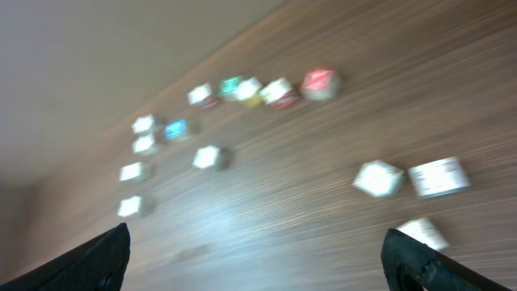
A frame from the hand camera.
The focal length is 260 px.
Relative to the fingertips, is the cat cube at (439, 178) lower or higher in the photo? higher
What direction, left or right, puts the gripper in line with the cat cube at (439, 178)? right
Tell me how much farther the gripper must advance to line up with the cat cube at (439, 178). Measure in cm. 14.9
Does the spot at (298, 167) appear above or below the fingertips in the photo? above
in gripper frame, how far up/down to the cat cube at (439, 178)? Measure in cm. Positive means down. 6.5
